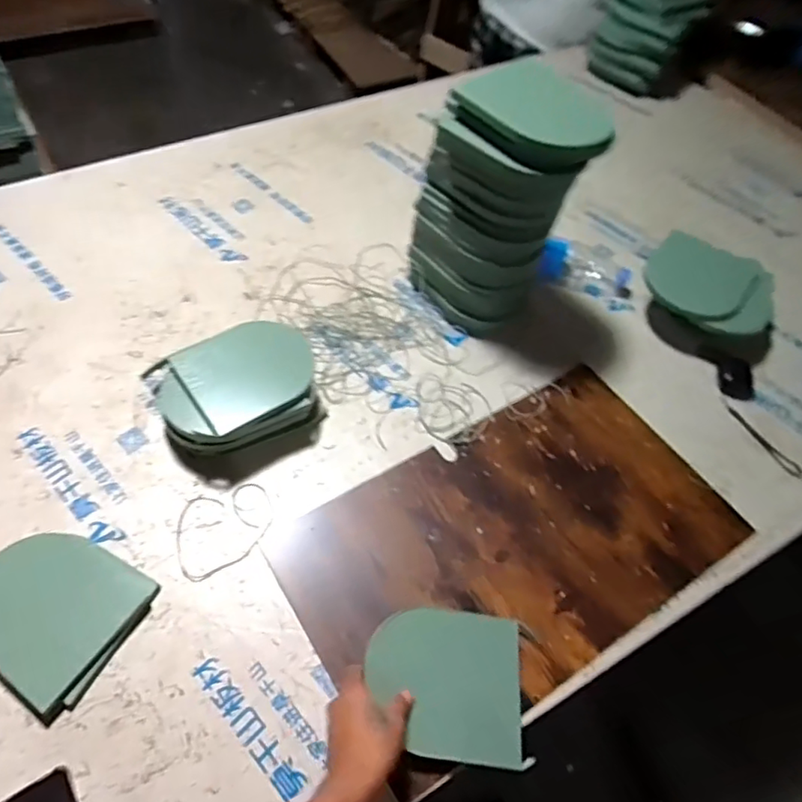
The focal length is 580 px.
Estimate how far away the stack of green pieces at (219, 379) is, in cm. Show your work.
Opposite edges: (157, 409), (311, 347)
True span ≈ 22.7 cm
Span in the image = √((311 − 157)² + (409 − 347)²) = 166 px
Depth = focal length × true span / span in the image = 580 × 22.7 / 166 = 79.3 cm
